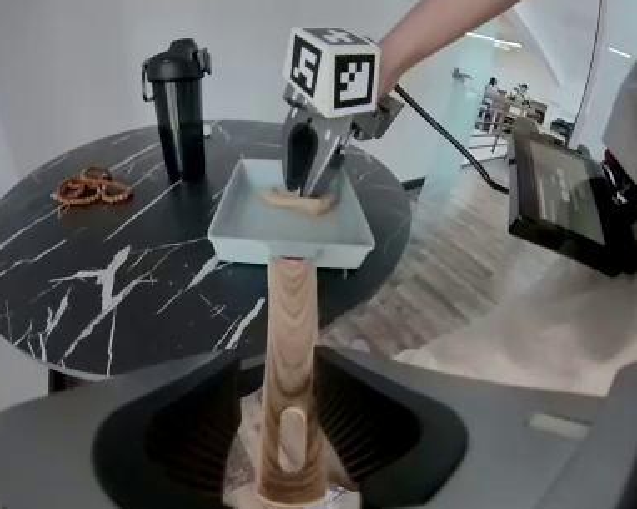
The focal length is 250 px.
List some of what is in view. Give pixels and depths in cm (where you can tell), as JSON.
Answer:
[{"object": "pan", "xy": [294, 237]}, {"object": "black flask", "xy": [180, 110], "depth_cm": 29.8}, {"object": "brown bead bracelet", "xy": [90, 189]}]

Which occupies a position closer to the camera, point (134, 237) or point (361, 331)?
point (134, 237)

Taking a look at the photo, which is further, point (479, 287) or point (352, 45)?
point (479, 287)

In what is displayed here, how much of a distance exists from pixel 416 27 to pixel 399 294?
121.7 cm

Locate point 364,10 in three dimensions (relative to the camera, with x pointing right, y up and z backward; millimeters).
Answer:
(266, 1126, -885)

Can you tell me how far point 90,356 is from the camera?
5.68 inches

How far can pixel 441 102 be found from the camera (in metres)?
1.583

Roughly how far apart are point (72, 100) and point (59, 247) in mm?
770

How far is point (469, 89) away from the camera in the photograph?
1555 millimetres

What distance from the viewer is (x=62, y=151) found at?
57.1 cm

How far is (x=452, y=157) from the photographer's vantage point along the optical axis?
6.293ft

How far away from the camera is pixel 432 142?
1837 millimetres

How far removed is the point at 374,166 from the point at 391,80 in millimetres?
244

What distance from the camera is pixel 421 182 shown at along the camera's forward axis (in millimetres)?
2093

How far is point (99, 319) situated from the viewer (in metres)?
0.168

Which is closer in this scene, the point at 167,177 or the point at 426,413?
the point at 426,413

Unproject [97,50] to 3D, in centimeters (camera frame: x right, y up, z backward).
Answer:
(-69.1, 65.6, -46.3)

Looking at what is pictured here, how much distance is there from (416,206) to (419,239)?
17.64 inches
